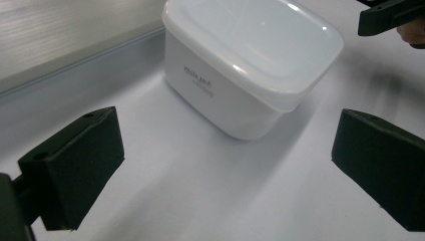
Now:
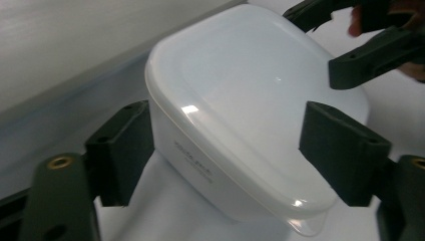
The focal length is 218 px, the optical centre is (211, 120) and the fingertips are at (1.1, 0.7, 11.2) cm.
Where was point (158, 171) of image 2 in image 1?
[169, 102]
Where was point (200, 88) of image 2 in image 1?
[204, 22]
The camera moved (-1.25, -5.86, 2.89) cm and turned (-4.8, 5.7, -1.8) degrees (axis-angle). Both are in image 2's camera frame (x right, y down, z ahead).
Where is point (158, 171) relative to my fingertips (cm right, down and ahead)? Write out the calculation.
Same point in image 1: (169, 102)
Lens distortion: small
Corrected for the turn = (169, 102) rotated by (4.8, -5.7, 1.8) degrees = (146, 81)
Shift in y = 81 − 171 = -90 px
Pixels from centre = 81 − 120 = -39 px
Depth = (focal length × move down − pixels from centre × move ahead) ÷ shift = (218 × (-5.86) − (-39) × 2.89) ÷ (-90) = (-1277.48 − (-112.71)) ÷ (-90) = -1164.77 ÷ (-90) = 12.9 cm
Right of the camera = (x − centre x) × depth ÷ focal length = (158 − 211) × 12.9 ÷ 218 = -3.1 cm
Down from the camera = (y − centre y) × depth ÷ focal length = (171 − 120) × 12.9 ÷ 218 = 3.0 cm
From the fingertips = (right, down, depth) − fingertips = (-3.1, 3.0, 12.9) − (1.1, 0.7, 11.2) = (-4.2, 2.3, 1.7) cm
Between the fingers? no
